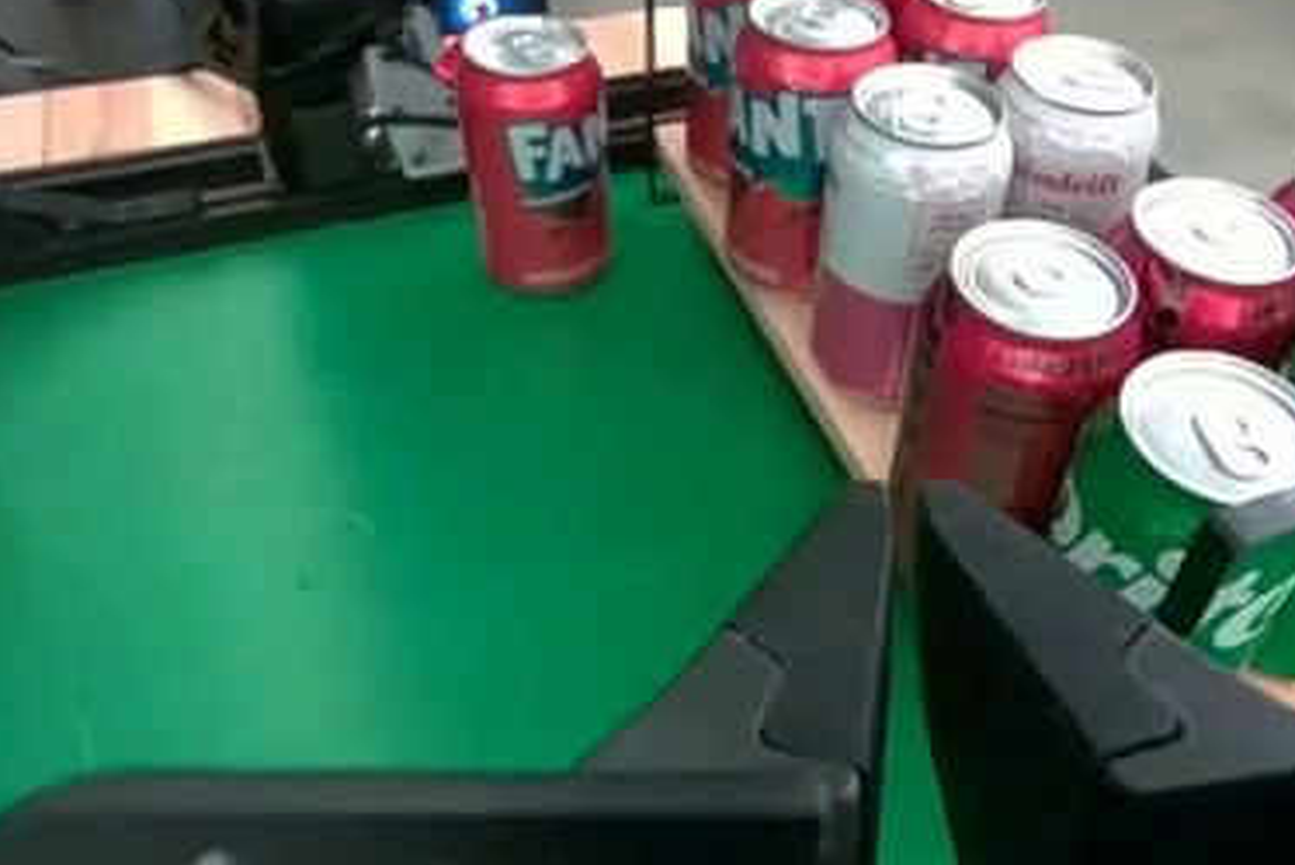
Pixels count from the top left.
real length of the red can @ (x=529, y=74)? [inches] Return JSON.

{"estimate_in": 5.0}

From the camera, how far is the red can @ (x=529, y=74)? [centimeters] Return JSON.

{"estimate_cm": 47.8}

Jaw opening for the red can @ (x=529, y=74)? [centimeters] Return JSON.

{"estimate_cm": 5.8}

